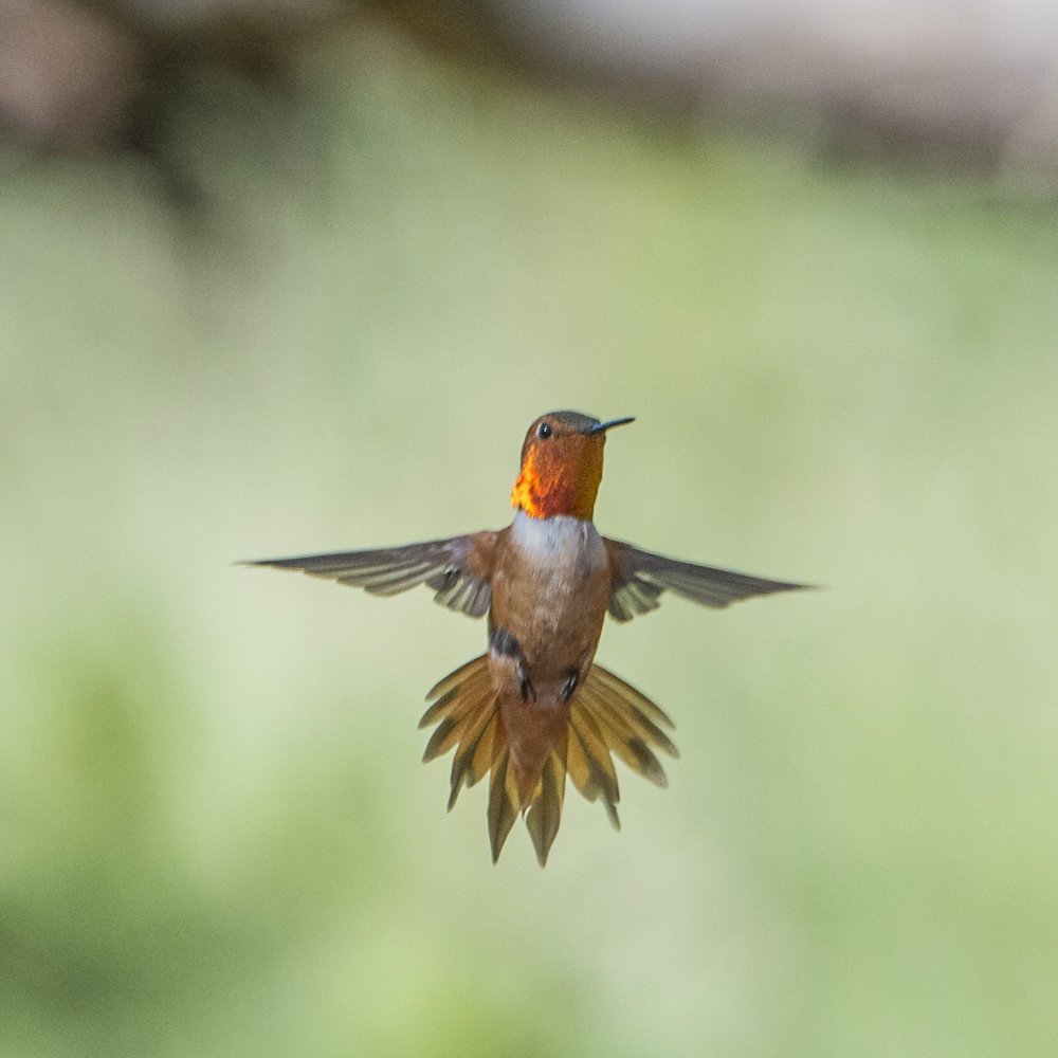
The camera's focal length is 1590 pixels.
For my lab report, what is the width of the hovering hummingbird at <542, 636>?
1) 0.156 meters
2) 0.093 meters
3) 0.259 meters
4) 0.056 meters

2

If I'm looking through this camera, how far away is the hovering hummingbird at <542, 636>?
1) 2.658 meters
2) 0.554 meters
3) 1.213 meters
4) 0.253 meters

4

